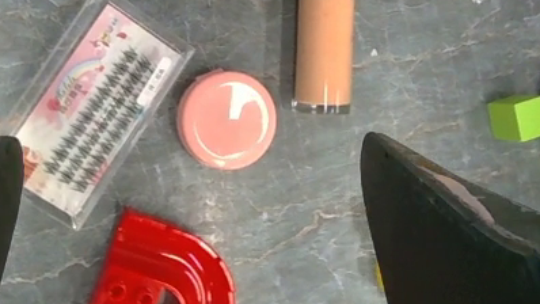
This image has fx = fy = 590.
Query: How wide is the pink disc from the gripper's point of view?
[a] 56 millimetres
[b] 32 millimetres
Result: [a]
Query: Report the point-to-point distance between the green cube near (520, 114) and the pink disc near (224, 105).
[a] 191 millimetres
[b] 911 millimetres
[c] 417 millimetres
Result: [a]
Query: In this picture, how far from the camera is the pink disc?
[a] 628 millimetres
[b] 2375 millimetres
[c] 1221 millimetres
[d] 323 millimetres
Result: [d]
